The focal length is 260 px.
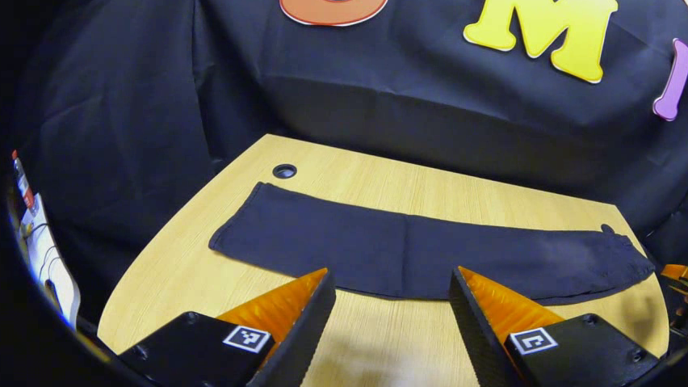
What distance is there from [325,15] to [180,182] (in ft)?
2.323

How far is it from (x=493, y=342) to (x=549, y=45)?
0.623m

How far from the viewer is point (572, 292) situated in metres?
0.277

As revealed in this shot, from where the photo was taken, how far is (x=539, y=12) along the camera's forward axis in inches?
11.42

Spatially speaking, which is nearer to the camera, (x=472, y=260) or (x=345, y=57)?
(x=472, y=260)

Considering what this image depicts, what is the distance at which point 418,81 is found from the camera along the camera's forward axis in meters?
0.494

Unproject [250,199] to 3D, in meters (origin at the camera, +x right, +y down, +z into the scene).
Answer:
(-0.172, 0.016, 0.454)

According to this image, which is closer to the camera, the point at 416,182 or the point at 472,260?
the point at 472,260

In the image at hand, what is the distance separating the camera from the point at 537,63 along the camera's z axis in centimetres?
37.1

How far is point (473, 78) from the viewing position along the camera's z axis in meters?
0.450

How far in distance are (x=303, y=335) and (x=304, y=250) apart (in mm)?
282

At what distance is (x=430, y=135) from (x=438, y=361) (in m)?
0.522

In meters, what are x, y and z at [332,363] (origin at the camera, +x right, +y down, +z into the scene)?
(-0.028, 0.224, 0.242)

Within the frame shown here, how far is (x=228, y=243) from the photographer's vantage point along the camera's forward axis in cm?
36.6

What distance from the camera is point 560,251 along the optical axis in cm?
36.1

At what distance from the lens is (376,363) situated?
24.3cm

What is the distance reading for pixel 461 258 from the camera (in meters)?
0.368

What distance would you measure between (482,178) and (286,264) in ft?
1.751

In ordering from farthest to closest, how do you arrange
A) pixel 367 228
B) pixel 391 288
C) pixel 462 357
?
1. pixel 367 228
2. pixel 391 288
3. pixel 462 357

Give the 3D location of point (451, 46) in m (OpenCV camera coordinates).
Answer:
(0.211, -0.350, 0.422)

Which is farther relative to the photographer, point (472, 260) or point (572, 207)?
point (572, 207)

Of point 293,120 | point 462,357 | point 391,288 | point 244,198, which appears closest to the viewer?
point 462,357

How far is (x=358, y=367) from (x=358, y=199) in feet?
1.100
